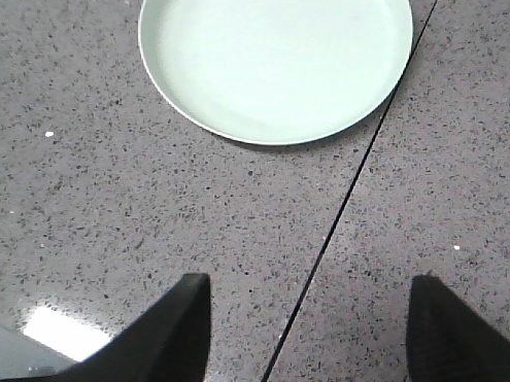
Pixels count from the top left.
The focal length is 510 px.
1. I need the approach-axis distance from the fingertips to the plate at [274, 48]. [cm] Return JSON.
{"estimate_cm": 27.2}
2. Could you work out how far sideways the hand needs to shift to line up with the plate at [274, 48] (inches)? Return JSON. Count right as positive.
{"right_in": -1.0}
